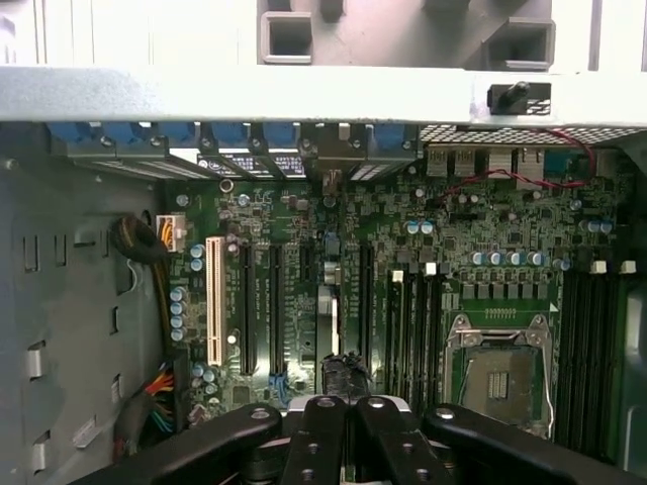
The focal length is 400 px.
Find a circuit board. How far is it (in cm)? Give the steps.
Pixel: (426, 280)
Edge pixels: (172, 288), (562, 299)
Span in pixels = sqrt((562 - 172)^2 + (299 - 288)^2) = 390 px
True span: about 27.1 cm
Depth = focal length * true span / span in pixels = 400 * 27.1 / 390 = 27.8 cm
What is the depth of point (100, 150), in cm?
16.1
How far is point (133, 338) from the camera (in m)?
0.24
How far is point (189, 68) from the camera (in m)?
0.12
